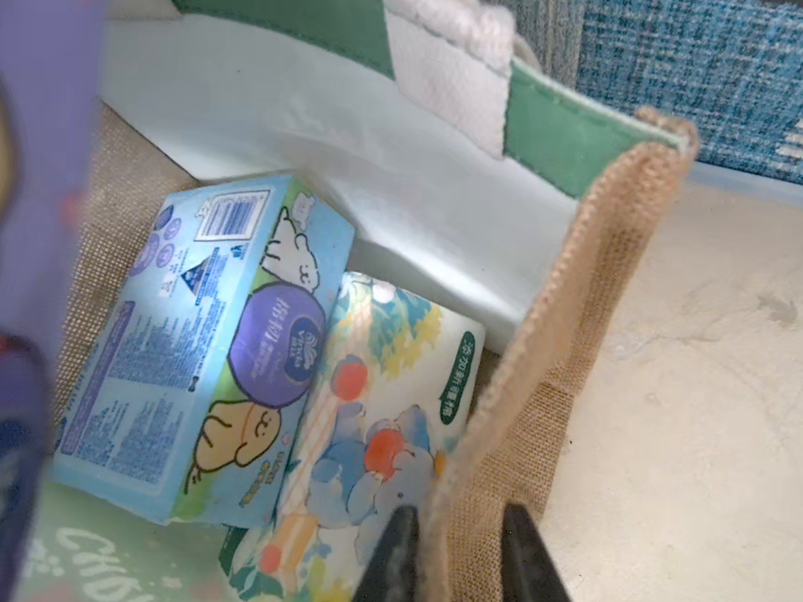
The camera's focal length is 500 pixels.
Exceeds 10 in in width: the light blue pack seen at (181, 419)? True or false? false
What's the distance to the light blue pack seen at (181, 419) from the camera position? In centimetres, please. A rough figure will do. 20 cm
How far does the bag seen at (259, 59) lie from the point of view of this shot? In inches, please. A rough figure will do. 6 in
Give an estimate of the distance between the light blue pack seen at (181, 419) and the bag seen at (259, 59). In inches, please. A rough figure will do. 5 in
